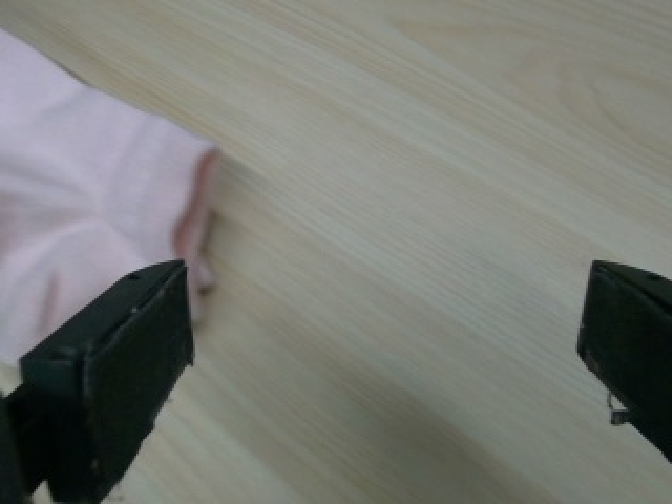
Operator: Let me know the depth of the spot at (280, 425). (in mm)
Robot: 144 millimeters.
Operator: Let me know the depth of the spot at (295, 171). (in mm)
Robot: 181 millimeters.
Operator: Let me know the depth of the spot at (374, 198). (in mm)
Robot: 173 millimeters.
